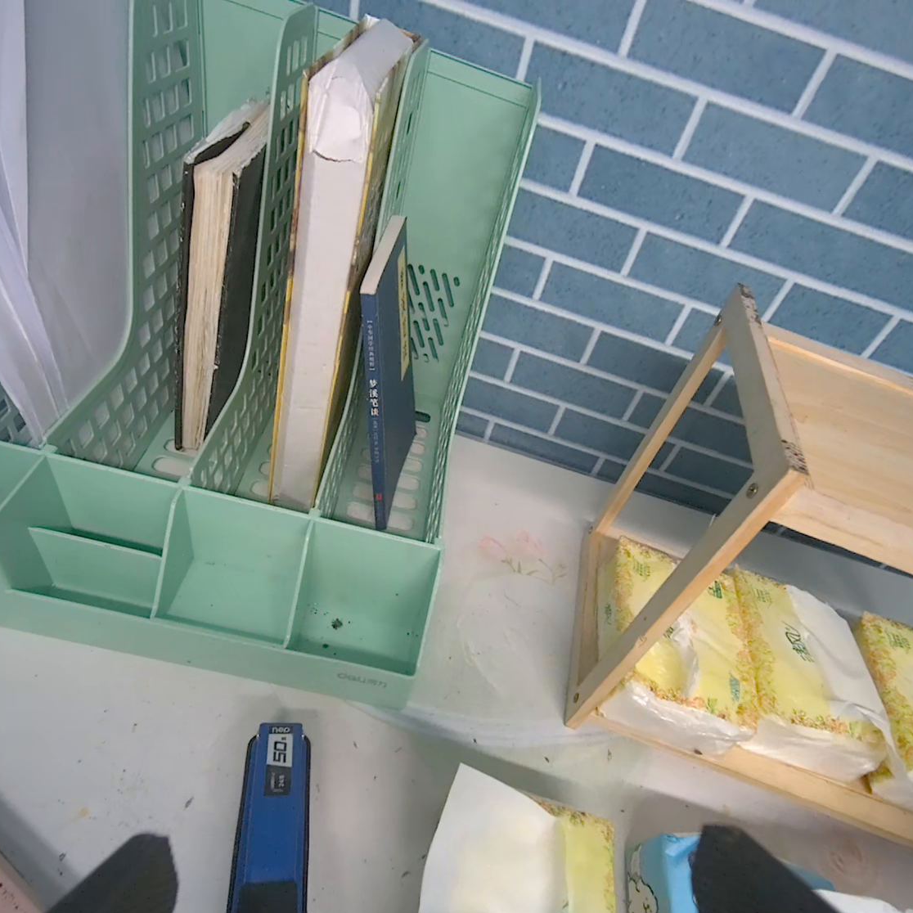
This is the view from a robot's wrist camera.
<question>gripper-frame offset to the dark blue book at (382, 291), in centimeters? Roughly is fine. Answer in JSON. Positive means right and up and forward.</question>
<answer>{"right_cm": -3, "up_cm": 5, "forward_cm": 31}</answer>
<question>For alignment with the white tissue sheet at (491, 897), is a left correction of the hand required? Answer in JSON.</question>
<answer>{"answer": false}</answer>
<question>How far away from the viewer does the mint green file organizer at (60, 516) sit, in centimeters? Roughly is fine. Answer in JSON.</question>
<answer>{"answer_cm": 35}</answer>
